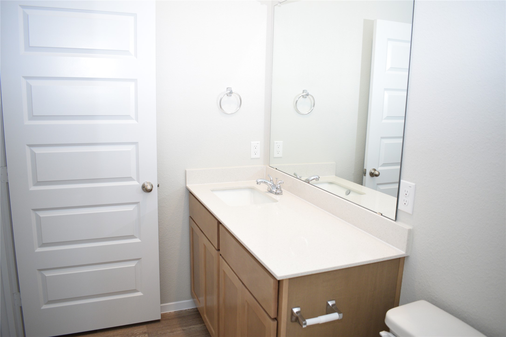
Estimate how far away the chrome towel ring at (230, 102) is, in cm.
246.4
